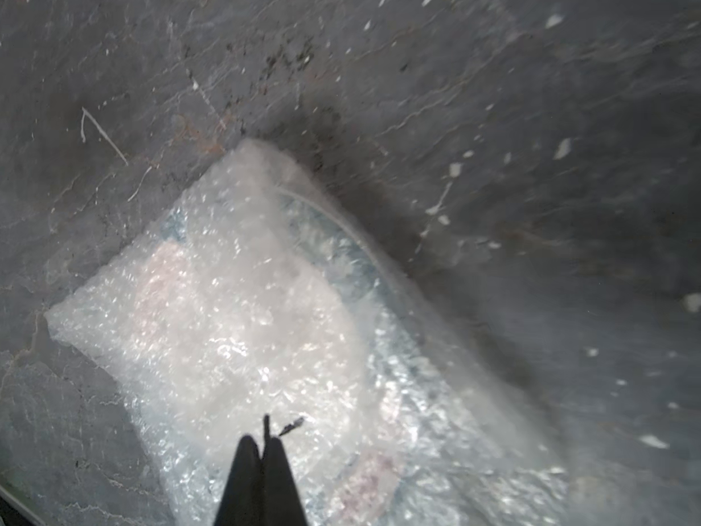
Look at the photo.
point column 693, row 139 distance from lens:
151 mm
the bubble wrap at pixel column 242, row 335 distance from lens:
179 mm
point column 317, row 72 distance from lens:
190 mm
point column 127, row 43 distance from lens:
234 mm
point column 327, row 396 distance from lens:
170 mm
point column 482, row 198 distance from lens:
172 mm
